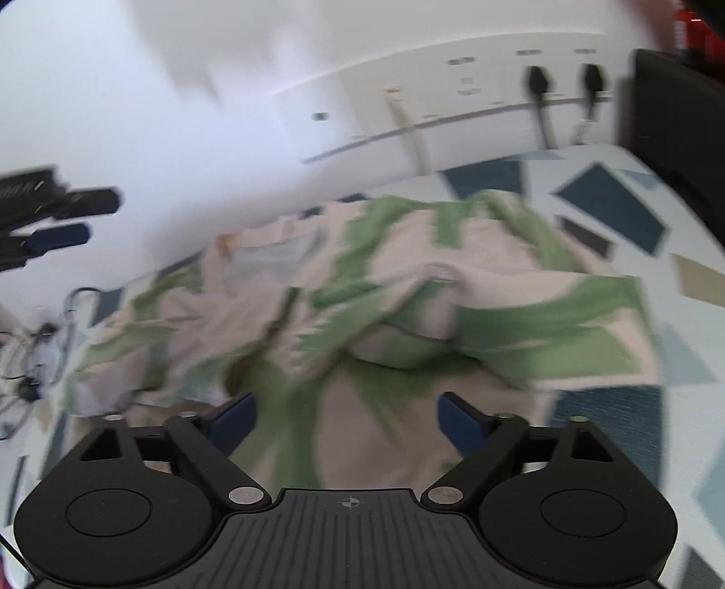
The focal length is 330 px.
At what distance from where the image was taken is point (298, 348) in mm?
249

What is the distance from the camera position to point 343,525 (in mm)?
50

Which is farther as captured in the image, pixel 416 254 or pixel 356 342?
pixel 416 254

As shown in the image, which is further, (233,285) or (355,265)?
(233,285)

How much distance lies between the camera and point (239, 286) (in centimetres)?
34.6

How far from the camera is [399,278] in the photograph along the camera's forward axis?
21.4cm

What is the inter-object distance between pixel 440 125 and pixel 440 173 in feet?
0.189

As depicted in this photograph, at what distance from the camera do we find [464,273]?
0.591ft

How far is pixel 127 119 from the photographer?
12.34 inches

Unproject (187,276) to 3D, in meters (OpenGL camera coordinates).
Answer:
(-0.202, 0.053, -0.412)

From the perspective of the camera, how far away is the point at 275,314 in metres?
0.285

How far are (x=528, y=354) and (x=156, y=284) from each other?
0.452 metres

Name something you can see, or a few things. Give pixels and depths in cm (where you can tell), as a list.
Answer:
- black box [674, 136]
- patterned tablecloth [612, 204]: 24.5 cm
- white wall socket strip [454, 99]: 31.0 cm

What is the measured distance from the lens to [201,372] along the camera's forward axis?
0.278 m

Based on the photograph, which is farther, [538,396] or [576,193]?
[576,193]

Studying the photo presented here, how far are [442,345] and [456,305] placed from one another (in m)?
0.029

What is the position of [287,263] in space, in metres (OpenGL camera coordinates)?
(-0.057, 0.054, -0.348)

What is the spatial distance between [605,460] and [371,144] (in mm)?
379
